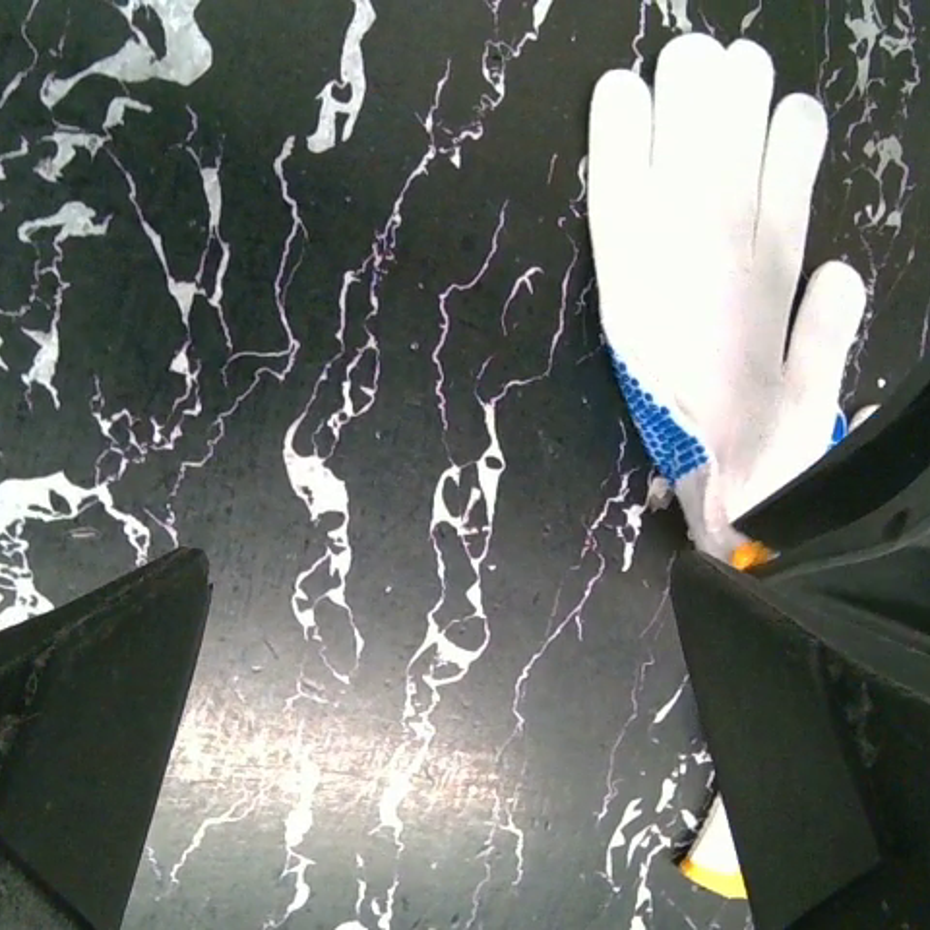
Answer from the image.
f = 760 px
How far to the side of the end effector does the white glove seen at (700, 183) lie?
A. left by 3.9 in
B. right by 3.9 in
B
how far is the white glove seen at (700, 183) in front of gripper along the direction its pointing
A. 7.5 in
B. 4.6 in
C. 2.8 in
A
